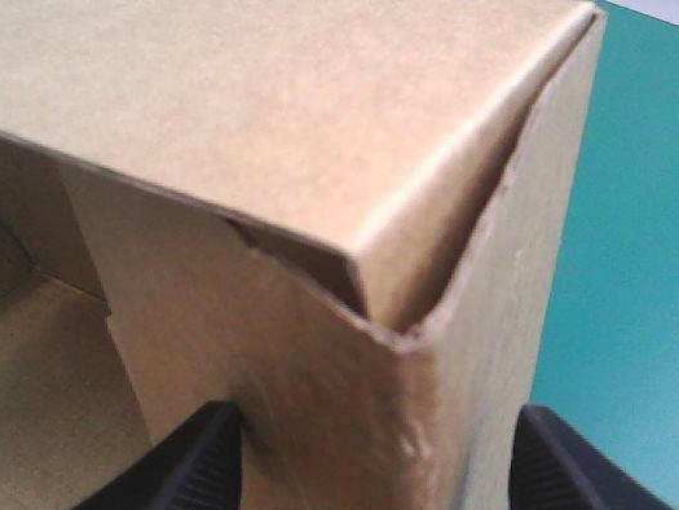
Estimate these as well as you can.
> What's the left-right separation from the fingertips to the box at pixel (307, 197)?
0.4 inches left
> depth from camera for the box at pixel (307, 197)
3.2 inches
